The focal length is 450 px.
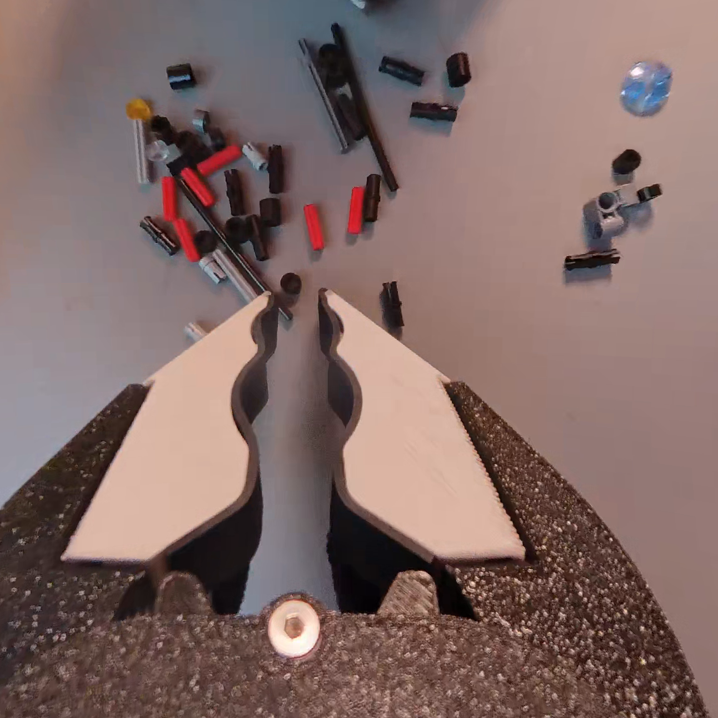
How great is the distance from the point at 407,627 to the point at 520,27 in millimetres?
195

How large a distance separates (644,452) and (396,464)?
0.409 feet

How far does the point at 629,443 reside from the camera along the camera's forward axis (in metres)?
0.166

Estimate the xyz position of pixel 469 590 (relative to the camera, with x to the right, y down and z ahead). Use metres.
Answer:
(0.014, 0.031, 0.063)

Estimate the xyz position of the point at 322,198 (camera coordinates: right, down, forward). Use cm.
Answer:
(-1.5, -5.9, 16.0)

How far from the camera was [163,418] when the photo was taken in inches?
3.29

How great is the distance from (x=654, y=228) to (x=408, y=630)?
0.167 metres

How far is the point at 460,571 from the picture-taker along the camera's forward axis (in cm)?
6.6

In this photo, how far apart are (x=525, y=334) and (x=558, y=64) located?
9.8 cm

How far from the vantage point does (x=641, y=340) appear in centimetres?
16.7

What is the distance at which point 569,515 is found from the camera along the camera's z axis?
0.246 ft

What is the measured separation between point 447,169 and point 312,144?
0.162ft

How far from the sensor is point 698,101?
0.169 metres

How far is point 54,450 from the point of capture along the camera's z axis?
0.152 m

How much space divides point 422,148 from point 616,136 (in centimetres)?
6.7

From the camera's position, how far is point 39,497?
0.218ft

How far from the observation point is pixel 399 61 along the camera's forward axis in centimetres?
15.8

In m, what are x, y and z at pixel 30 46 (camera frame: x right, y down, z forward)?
(-0.126, -0.119, 0.153)
